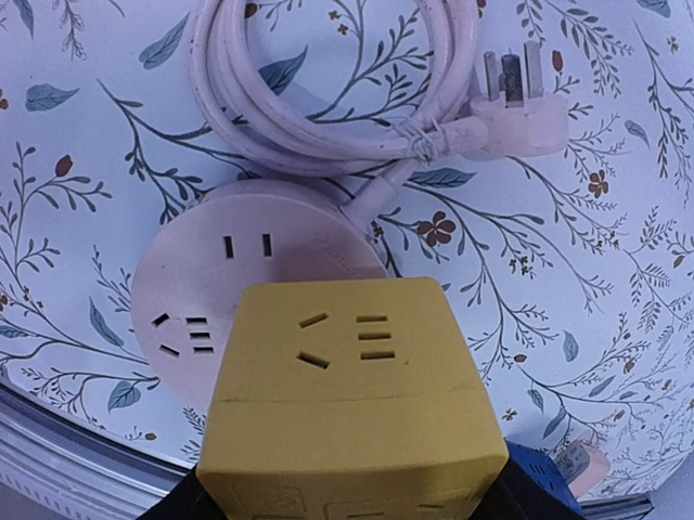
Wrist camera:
To aim at the three-pin plug at [521, 108], where should the TCP go, across and up or down in cm? right by 5.6, then up by 8.7
By how much should the gripper move forward to bring its tips level with the three-pin plug at [521, 108] in cm? Just the number. 5.4
